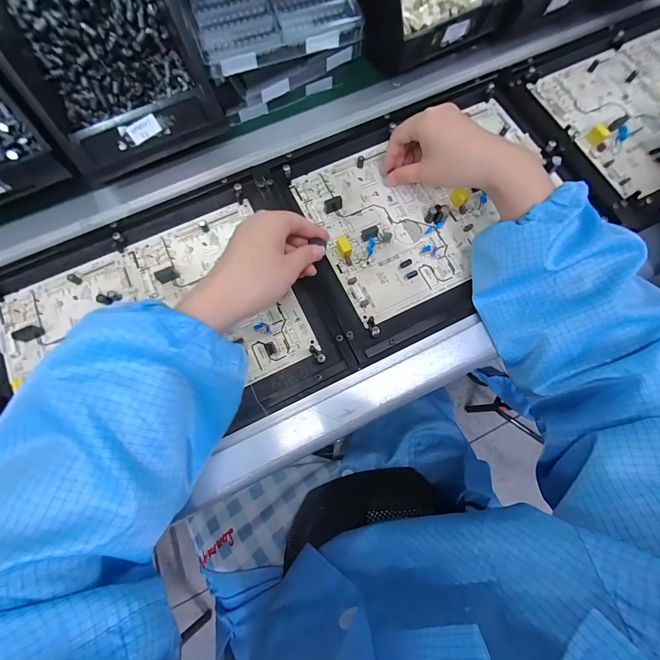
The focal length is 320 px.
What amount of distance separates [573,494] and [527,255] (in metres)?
0.18

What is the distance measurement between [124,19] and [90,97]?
0.09 m

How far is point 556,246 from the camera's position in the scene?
267 mm

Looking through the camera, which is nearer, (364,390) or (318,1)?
(364,390)

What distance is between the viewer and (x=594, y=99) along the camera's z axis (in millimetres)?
408

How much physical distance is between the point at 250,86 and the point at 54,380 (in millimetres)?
353

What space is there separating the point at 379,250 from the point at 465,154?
11.7 cm

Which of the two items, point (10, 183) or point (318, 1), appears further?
point (318, 1)

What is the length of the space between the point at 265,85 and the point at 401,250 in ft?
0.79

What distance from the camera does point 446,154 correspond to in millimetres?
301

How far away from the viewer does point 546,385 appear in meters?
0.30

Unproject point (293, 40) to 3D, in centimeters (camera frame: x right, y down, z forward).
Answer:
(-3.9, -30.5, 33.7)

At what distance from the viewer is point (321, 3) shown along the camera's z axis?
1.118 feet

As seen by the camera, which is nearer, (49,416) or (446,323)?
(49,416)

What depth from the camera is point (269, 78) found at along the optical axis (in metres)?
0.36

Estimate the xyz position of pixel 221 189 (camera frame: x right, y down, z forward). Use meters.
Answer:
(-0.126, -0.163, 0.371)

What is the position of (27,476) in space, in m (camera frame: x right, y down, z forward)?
(-0.165, 0.080, 0.175)

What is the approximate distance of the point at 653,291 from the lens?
27.9cm

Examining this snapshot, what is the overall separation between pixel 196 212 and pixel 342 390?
0.868 ft

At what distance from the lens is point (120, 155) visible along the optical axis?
328 millimetres

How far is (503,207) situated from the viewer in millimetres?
295

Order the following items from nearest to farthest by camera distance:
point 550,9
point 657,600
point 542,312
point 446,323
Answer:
point 657,600
point 542,312
point 446,323
point 550,9

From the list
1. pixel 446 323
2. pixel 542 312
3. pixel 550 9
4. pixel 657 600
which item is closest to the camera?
pixel 657 600
